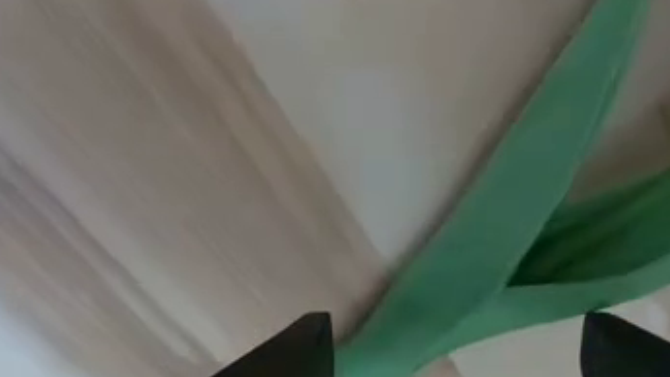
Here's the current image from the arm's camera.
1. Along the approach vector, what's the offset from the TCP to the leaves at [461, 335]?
1.2cm
